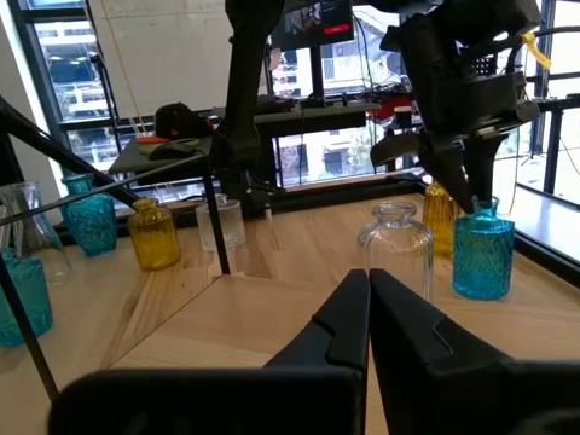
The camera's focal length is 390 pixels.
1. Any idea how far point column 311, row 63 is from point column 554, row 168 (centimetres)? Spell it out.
two hundred sixty-five centimetres
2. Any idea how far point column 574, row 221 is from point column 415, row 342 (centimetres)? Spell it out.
three hundred nineteen centimetres
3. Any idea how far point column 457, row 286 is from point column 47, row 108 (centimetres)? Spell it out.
three hundred sixty-one centimetres
